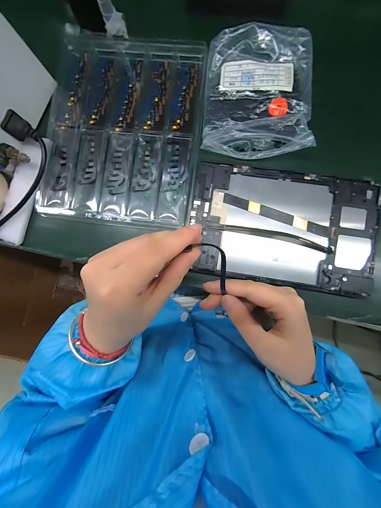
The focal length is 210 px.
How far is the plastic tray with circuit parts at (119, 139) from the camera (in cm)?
30.1
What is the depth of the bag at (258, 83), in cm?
27.6
